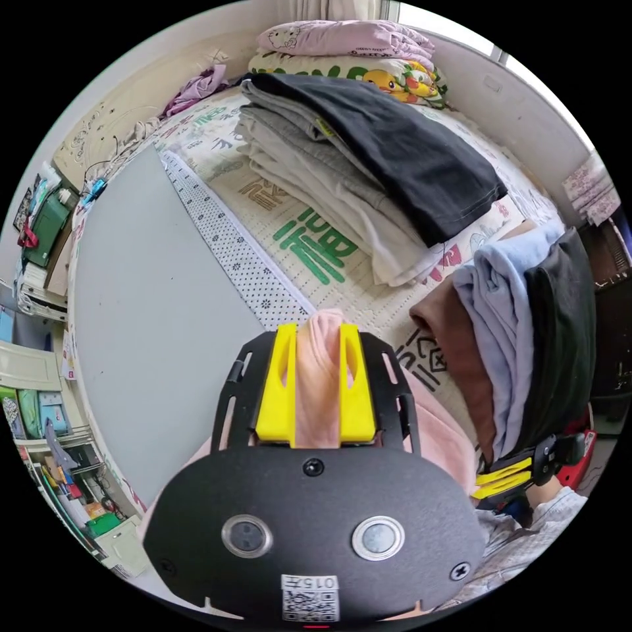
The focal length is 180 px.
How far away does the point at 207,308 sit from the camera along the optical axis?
0.759 ft

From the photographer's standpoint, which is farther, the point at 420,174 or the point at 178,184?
the point at 178,184

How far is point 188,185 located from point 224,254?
10.13 inches

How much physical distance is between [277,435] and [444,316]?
210 mm

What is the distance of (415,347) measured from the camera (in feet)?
0.70

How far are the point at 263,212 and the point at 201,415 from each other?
30.8 centimetres

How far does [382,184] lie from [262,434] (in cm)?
26.0

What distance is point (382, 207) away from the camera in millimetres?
191

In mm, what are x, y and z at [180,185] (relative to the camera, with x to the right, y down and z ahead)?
(-324, -322, 286)

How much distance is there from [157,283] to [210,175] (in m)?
0.26

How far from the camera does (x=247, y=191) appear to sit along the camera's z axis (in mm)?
268

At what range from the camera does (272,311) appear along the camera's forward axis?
0.757 ft

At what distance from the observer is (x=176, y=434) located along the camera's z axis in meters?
0.18

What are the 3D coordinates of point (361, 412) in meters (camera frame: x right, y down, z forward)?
(0.017, 0.036, 0.068)

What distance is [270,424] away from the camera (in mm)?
63

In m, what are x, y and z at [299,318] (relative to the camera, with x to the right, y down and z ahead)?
(-0.023, -0.004, 0.226)

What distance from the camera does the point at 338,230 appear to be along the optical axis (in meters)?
0.24

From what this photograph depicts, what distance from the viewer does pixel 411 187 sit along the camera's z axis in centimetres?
16.8

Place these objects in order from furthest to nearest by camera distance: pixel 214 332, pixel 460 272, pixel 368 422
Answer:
pixel 214 332 → pixel 460 272 → pixel 368 422

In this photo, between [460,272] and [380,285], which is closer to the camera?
[460,272]

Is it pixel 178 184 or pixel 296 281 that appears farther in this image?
pixel 178 184

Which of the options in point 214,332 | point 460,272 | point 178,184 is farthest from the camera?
point 178,184

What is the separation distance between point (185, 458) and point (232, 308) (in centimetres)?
23.3
